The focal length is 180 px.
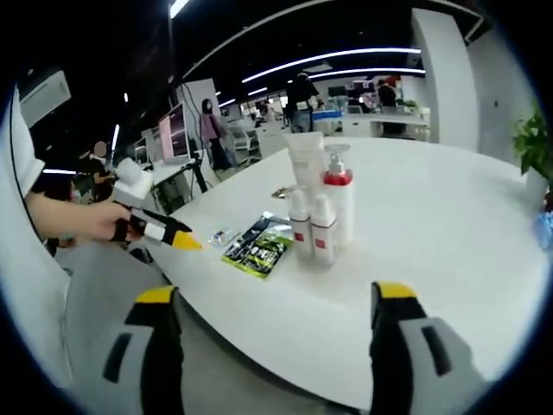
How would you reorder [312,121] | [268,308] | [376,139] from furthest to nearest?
1. [312,121]
2. [376,139]
3. [268,308]

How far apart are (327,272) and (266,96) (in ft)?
17.561

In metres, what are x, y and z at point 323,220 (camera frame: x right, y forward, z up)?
(0.060, 0.219, -0.018)

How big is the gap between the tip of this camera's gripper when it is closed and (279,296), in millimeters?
129

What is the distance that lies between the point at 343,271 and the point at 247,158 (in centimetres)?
353.7

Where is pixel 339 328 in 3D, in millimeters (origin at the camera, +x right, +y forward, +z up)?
(77, 171, -145)

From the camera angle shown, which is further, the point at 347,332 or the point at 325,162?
the point at 325,162

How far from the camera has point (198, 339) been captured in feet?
0.639

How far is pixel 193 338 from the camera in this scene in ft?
0.642

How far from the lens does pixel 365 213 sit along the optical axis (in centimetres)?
34.7

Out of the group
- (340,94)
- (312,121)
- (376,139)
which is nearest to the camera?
(376,139)

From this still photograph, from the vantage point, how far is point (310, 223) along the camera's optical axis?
0.241 meters

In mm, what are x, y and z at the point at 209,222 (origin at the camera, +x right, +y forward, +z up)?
(-175, 463, -44)

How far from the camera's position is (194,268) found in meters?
0.317

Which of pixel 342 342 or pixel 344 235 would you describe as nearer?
pixel 342 342

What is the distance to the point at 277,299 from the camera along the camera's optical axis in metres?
0.230

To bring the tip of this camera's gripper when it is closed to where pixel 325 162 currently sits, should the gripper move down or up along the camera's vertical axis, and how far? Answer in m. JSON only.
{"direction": "up", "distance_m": 0.116}

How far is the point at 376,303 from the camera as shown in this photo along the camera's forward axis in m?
0.077

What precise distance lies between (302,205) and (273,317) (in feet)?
0.509

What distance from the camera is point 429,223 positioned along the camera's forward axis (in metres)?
0.265

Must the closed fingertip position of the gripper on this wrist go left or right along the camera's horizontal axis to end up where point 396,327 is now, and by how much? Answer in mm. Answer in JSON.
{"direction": "right", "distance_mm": 40}

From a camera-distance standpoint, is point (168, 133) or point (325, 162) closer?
point (325, 162)

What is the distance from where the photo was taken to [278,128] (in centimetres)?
280.4

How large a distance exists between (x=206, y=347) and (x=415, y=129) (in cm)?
349.9

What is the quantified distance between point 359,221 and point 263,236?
7.74 inches

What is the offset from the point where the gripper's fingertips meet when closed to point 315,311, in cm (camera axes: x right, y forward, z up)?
(4.1, 7.3, -8.0)

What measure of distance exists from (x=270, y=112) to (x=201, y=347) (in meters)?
4.728
